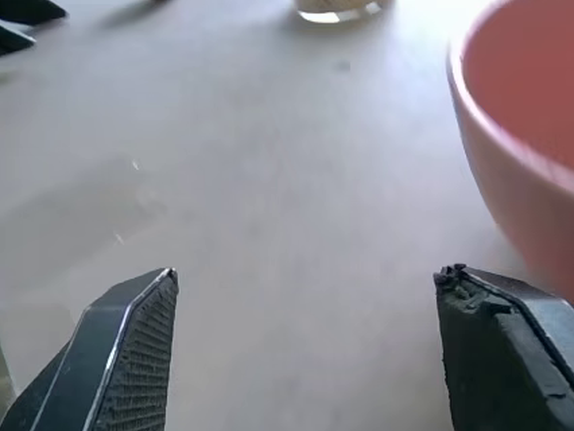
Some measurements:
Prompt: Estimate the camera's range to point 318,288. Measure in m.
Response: 0.18 meters

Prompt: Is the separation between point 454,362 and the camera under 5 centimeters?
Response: no

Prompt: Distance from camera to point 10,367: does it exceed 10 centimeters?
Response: yes

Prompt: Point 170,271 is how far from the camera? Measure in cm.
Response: 10 centimeters

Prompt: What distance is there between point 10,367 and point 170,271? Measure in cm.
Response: 12 centimeters

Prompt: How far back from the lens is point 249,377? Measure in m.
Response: 0.16 meters

